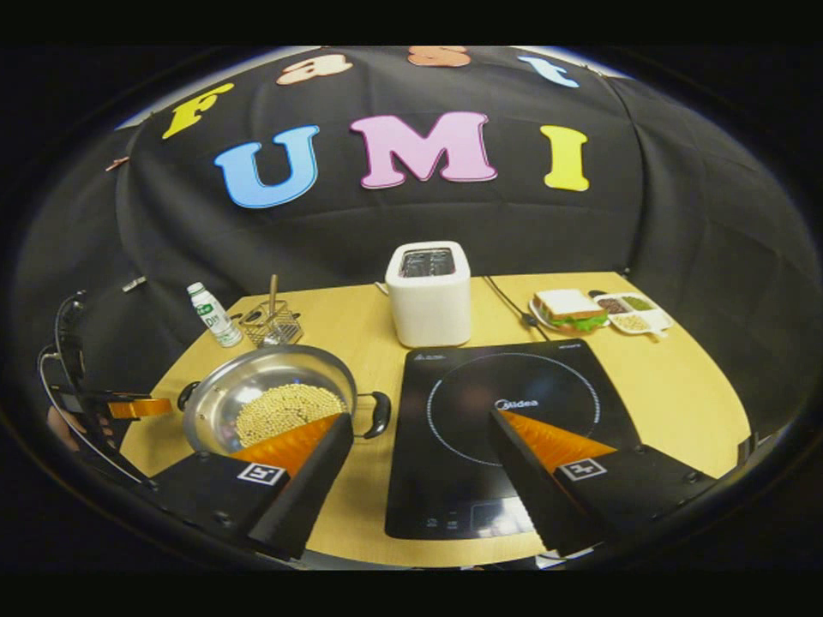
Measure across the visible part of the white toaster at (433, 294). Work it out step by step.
True span ~ 11.8 cm
Edge pixels: (387, 294), (471, 294)
Span in pixels = 471 - 387 = 84 px
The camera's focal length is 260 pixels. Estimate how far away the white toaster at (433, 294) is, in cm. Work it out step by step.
Depth = focal length * true span / span in pixels = 260 * 11.8 / 84 = 36.5 cm
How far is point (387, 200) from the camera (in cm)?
62.1
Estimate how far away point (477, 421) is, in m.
0.255
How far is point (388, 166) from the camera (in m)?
0.547
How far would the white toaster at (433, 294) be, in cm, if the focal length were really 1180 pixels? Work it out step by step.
Depth = focal length * true span / span in pixels = 1180 * 11.8 / 84 = 165.8 cm
